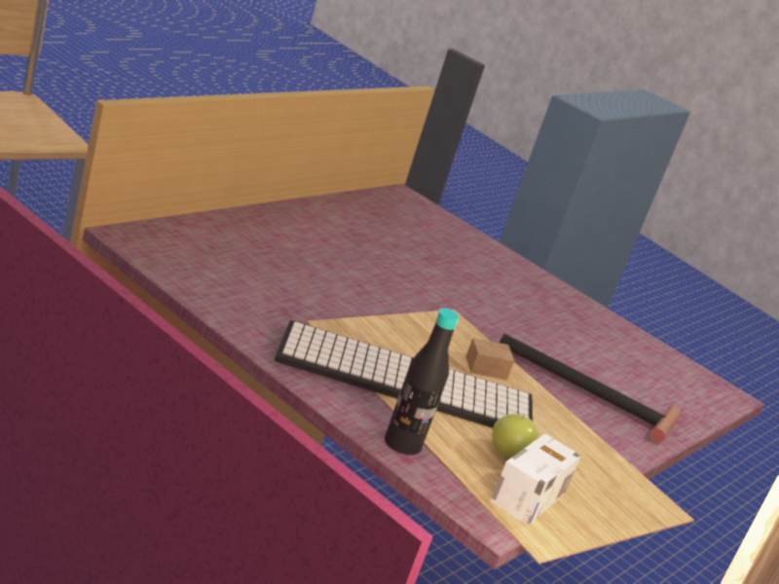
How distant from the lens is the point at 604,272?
3.58 meters

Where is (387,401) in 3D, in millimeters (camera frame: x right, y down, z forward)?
(-4, 175, 1860)

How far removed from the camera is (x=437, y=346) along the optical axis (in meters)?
1.68

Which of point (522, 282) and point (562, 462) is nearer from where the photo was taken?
point (562, 462)

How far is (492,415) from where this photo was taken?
6.179ft

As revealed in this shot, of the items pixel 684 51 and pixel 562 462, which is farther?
pixel 684 51

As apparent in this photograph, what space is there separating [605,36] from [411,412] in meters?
4.14

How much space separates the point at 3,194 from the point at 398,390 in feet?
2.28

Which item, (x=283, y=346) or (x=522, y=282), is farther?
(x=522, y=282)

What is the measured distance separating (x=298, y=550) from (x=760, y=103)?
3.99 metres

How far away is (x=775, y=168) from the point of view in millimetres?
4899

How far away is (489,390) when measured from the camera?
195.2 cm

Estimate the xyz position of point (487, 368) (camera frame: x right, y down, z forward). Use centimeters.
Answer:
(17.0, 13.3, 202.3)

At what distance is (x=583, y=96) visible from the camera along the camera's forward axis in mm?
3233

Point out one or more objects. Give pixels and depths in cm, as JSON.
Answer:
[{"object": "bottle", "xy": [422, 388], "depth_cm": 169.5}, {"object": "box", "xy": [535, 479], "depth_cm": 164.3}]

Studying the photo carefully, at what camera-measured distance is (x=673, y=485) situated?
349.4cm

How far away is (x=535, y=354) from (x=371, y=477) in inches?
42.71

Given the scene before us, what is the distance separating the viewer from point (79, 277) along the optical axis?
5.585ft
